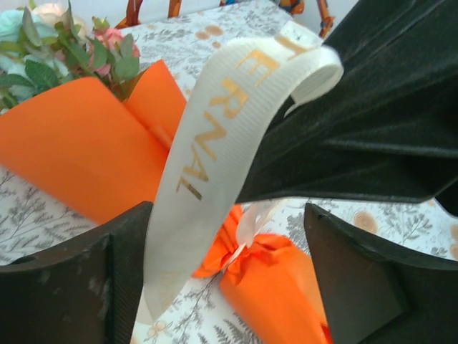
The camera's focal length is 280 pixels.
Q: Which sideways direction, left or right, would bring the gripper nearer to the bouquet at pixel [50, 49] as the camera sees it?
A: Left
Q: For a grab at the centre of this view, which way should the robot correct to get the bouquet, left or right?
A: Left
